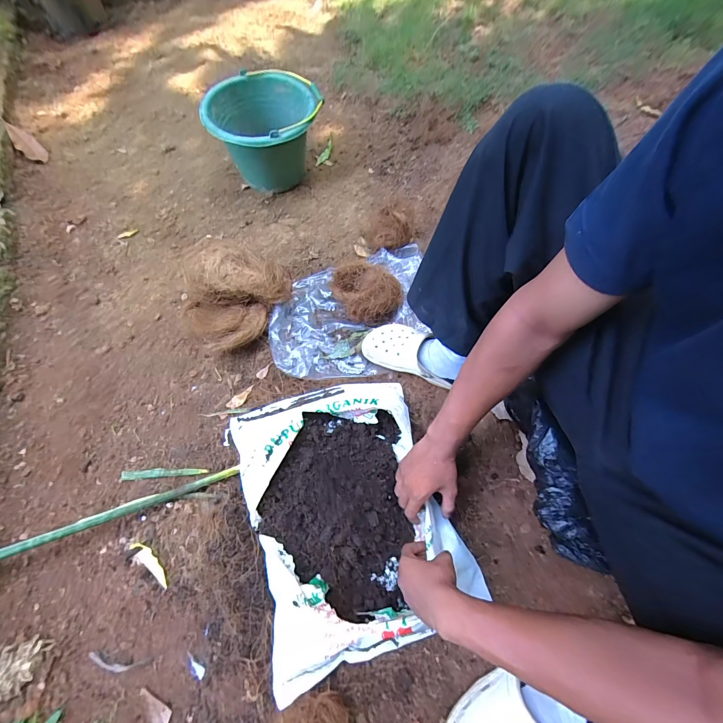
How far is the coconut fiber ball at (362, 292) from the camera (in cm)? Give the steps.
Edge pixels: (332, 292), (403, 292)
Actual size ≈ 16.1 cm
Apparent size = 403 - 332 = 71 px
Focal length ≈ 330 px
Depth = focal length * actual size / apparent size = 330 * 16.1 / 71 = 74.8 cm
